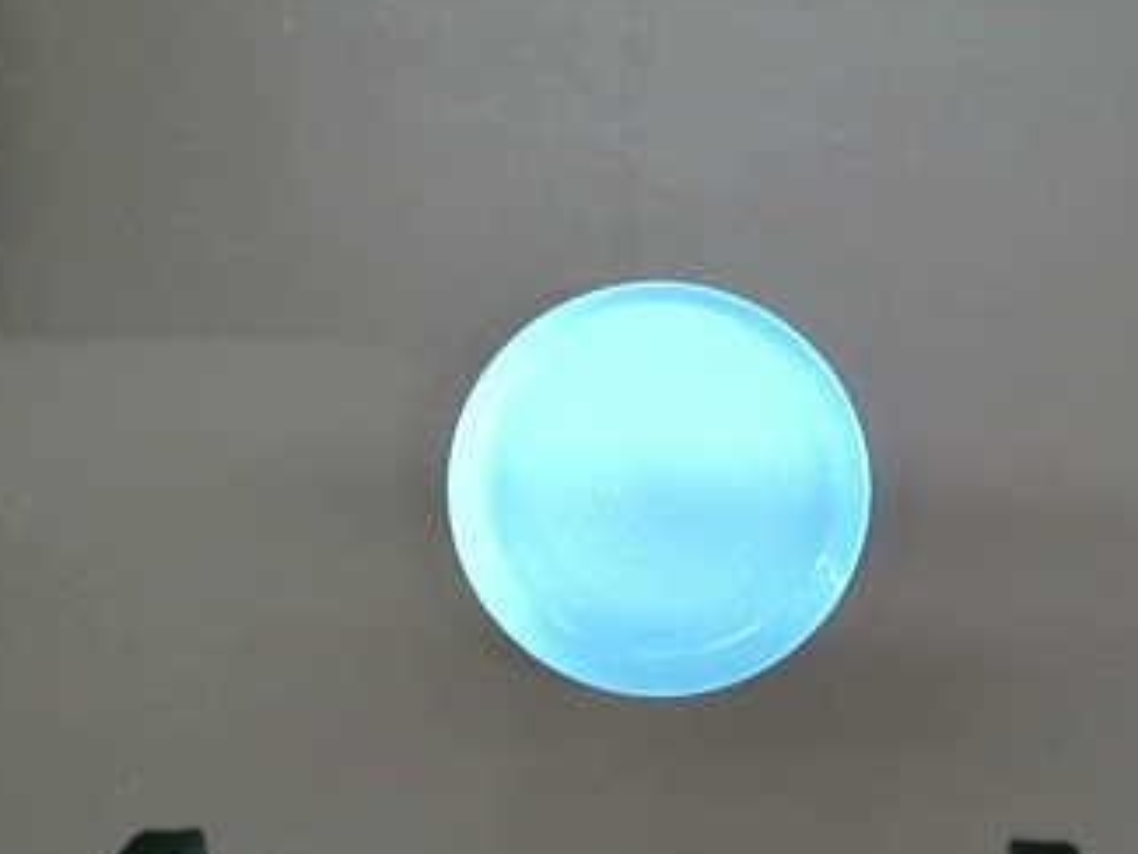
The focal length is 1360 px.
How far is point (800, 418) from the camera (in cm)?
60.5
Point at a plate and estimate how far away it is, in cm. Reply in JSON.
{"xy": [660, 495], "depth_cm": 61.0}
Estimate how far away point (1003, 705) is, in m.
0.622
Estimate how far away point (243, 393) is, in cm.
60.8
